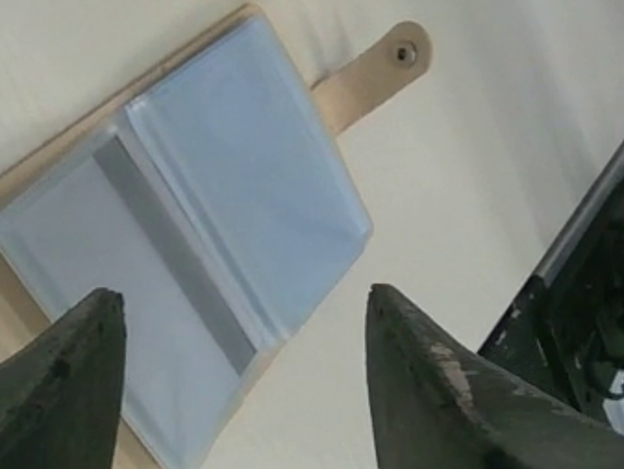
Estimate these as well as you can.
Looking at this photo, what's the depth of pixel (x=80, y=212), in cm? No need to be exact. I'd estimate 22 cm.
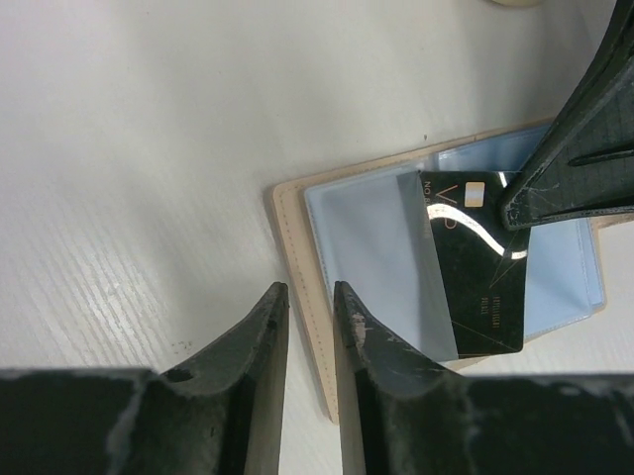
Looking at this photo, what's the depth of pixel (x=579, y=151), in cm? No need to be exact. I'd estimate 17 cm.
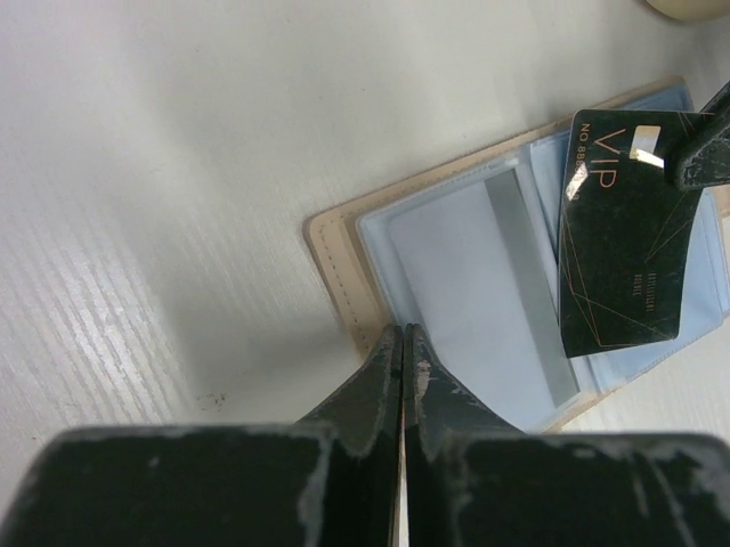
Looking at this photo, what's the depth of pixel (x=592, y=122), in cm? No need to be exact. I'd estimate 15 cm.
